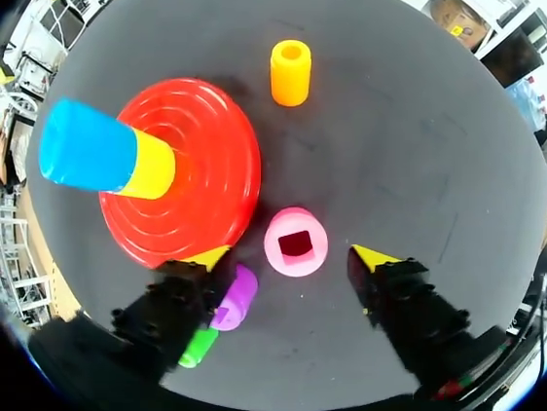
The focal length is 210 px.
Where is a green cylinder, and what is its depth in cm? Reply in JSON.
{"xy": [204, 338], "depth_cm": 11.9}
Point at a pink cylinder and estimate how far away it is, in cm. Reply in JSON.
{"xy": [295, 240], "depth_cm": 10.8}
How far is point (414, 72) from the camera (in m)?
0.182
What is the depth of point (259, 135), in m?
0.165
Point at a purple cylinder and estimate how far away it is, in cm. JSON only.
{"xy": [232, 311], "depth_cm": 9.8}
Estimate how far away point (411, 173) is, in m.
0.167
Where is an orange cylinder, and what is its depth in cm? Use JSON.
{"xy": [290, 57], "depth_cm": 12.7}
